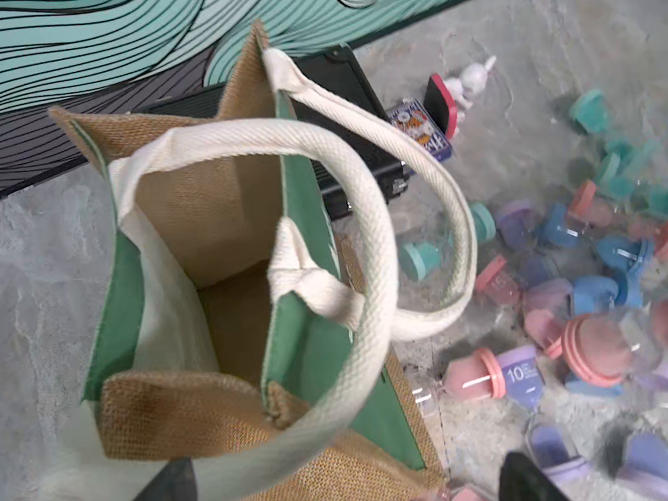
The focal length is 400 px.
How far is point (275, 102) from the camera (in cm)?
24.7
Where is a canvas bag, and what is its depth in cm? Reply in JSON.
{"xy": [226, 248], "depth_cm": 35.4}
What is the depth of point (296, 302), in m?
0.158
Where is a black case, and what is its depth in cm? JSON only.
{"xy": [332, 66], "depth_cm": 50.1}
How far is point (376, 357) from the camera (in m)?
0.131
